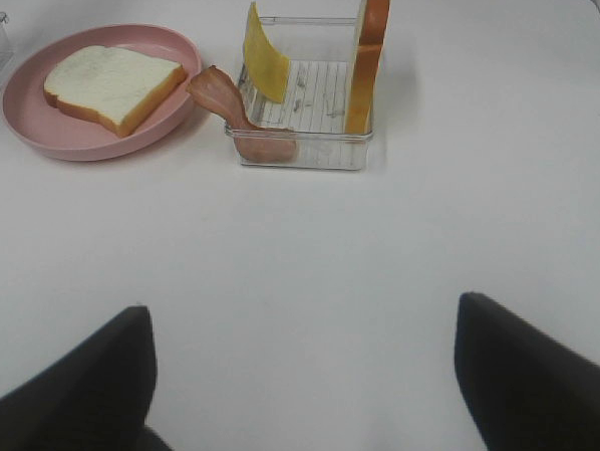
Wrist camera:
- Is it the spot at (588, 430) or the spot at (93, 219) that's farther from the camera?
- The spot at (93, 219).
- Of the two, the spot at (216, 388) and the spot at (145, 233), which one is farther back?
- The spot at (145, 233).
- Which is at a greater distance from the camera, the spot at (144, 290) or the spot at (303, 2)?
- The spot at (303, 2).
